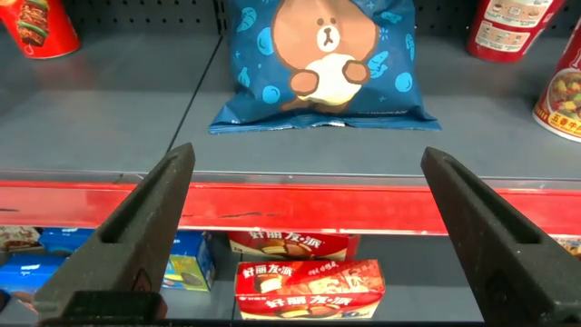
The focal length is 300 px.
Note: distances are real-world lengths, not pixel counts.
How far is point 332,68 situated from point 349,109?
42mm

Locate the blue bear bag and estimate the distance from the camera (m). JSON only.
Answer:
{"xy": [323, 59], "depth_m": 0.242}

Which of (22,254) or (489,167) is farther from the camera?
(22,254)

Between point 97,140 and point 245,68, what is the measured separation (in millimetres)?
153

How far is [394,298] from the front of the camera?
53.1 cm

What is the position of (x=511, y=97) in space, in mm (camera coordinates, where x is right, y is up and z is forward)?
(238, 72, 322)

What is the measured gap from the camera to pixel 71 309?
0.185 feet

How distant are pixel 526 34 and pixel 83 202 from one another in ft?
1.640

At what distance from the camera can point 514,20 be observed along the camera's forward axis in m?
0.345

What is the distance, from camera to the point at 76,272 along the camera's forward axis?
6.5 centimetres

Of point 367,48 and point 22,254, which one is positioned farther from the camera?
point 22,254

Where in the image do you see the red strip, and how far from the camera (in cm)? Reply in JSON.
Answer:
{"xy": [300, 208], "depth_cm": 24.2}

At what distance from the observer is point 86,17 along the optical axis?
1.422 feet

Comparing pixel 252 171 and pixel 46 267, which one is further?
pixel 46 267

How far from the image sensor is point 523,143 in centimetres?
27.4

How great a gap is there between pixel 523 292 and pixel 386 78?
0.684 ft

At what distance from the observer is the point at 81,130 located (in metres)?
0.284

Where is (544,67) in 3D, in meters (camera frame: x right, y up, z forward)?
(0.315, 0.121, 0.371)

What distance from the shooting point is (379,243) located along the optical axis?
59.5 centimetres
